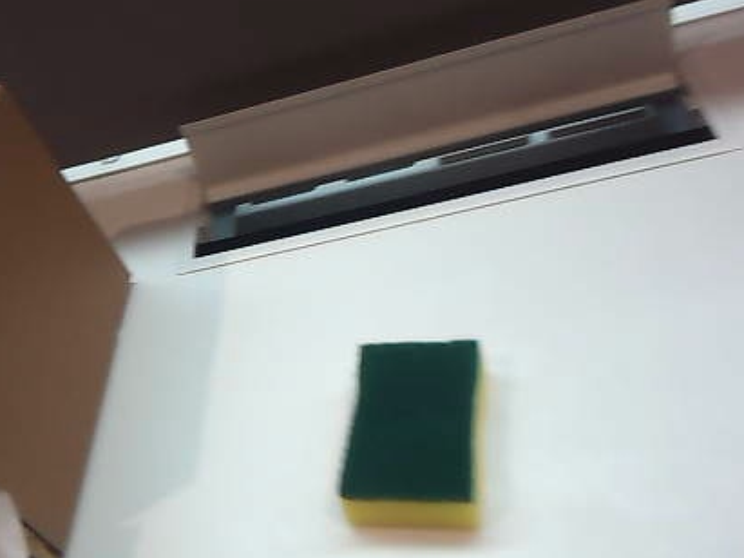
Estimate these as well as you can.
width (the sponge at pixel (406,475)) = 7 centimetres.
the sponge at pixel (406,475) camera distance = 42 centimetres.
